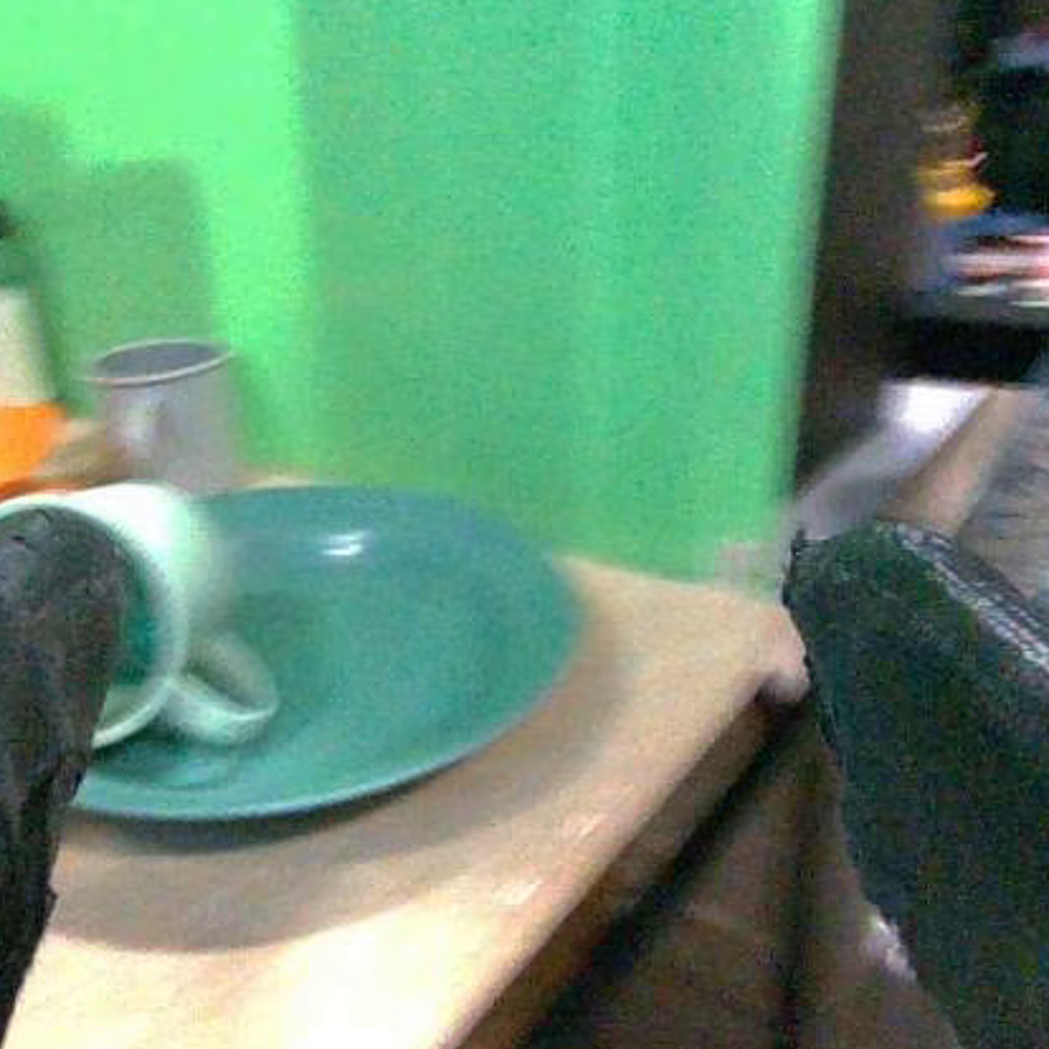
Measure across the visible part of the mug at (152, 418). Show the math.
Actual span ≈ 6.8 cm
Opposite edges: (104, 423), (235, 411)
Apparent span = sqrt((235 - 104)^2 + (423 - 411)^2) = 132 px
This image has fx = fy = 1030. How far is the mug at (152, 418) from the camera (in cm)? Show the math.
Depth = focal length * actual span / apparent span = 1030 * 6.8 / 132 = 53.1 cm
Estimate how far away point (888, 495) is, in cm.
50.1
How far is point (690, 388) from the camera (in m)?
0.389
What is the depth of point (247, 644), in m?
0.389
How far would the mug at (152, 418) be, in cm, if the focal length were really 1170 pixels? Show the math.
Depth = focal length * actual span / apparent span = 1170 * 6.8 / 132 = 60.3 cm
